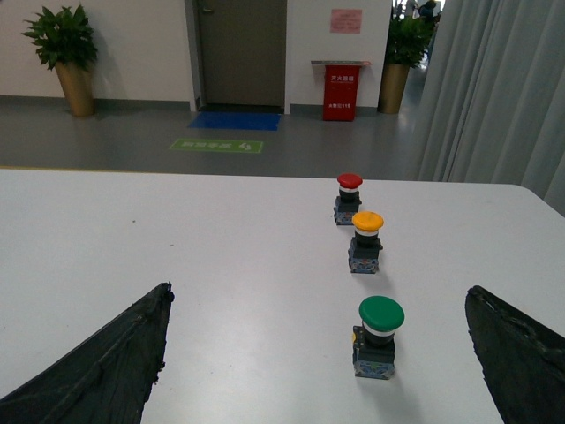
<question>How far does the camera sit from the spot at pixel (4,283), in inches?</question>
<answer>about 16.9 in</answer>
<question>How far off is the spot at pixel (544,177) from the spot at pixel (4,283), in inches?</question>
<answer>about 49.2 in</answer>
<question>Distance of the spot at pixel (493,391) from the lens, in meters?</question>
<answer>about 0.088 m</answer>
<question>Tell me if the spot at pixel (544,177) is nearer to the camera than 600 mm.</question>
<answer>no</answer>
